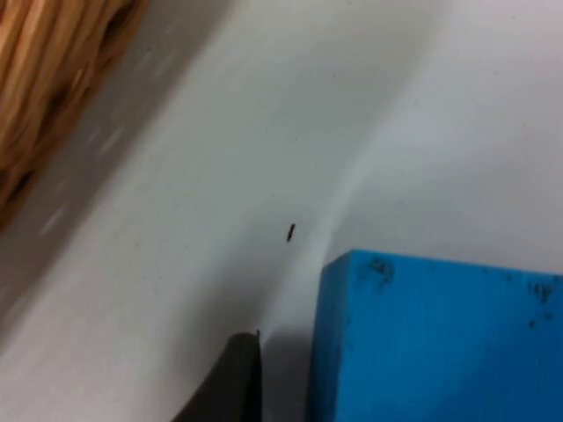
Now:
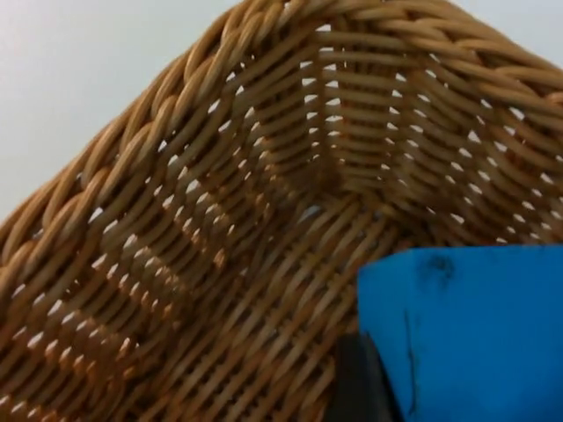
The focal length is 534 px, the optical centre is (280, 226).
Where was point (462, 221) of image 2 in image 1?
out of view
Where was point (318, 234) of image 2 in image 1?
out of view
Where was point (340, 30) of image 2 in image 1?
out of view
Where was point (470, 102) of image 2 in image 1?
out of view
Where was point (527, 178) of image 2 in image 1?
out of view
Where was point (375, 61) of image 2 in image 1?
out of view
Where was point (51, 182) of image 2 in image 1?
out of view
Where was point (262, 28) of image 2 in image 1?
out of view
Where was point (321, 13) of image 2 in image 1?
out of view
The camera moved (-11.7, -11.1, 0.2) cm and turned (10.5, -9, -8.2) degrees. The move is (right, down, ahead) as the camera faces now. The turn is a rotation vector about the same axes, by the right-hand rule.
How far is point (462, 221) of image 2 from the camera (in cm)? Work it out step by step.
In image 1: out of view, so can't triangulate
Estimated depth: about 16.4 cm
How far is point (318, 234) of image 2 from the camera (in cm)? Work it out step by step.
In image 1: out of view, so can't triangulate
Estimated depth: about 17.4 cm
